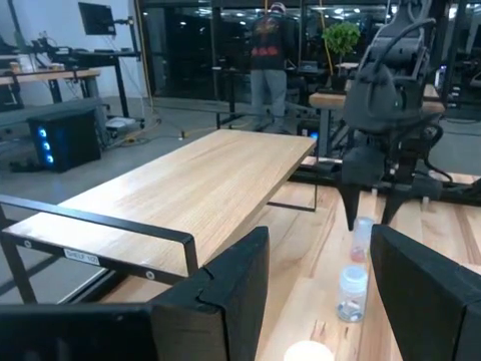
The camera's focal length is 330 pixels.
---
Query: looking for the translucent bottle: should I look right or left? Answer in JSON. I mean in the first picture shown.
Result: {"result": "right"}
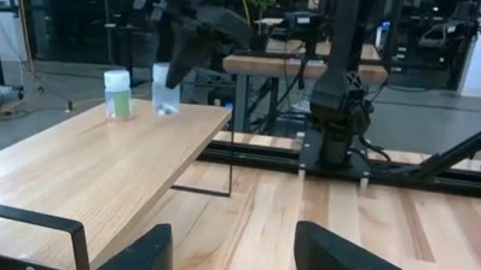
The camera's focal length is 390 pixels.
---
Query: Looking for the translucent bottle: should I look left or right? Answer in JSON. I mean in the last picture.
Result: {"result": "left"}
